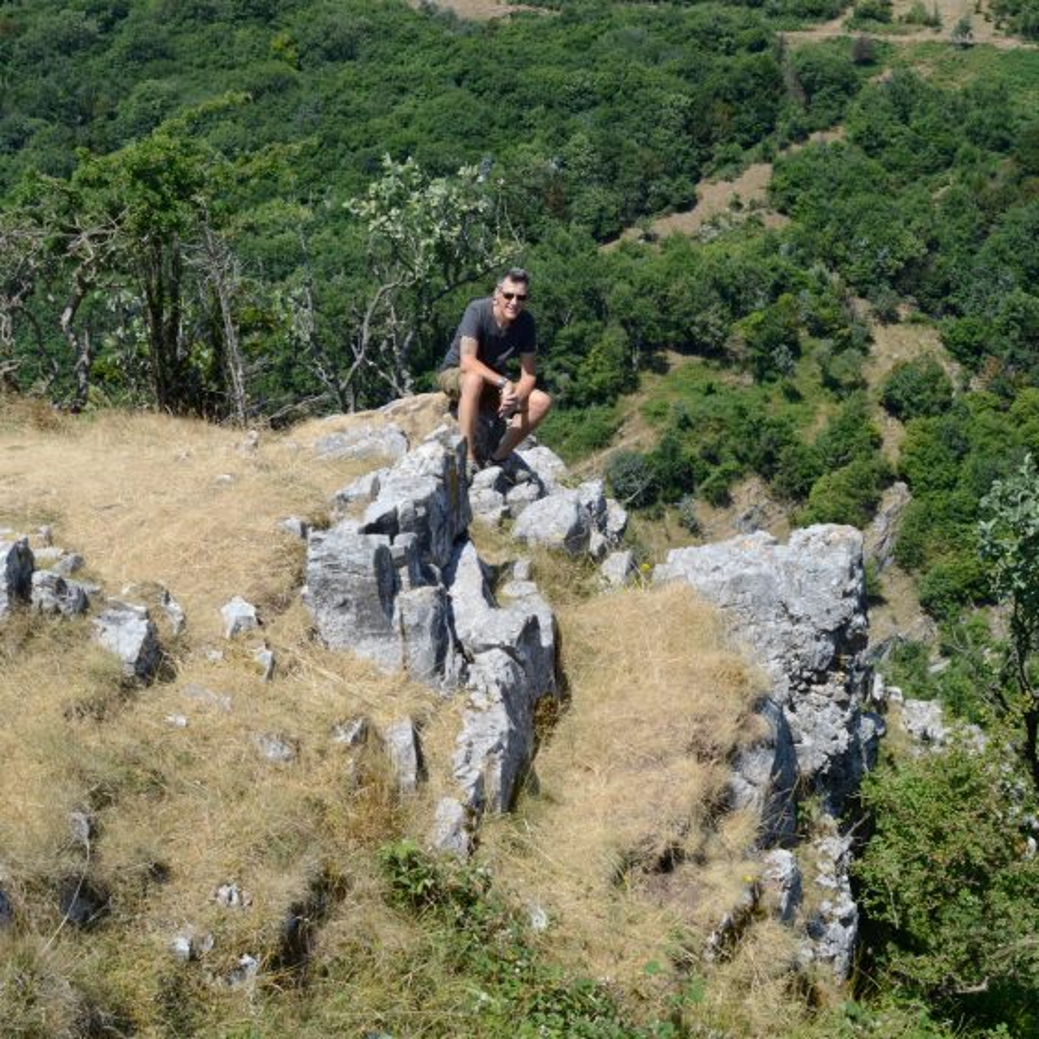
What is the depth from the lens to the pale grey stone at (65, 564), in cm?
729.7
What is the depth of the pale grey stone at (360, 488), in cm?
853.9
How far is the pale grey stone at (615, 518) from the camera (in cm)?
1015.6
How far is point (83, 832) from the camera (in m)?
5.523
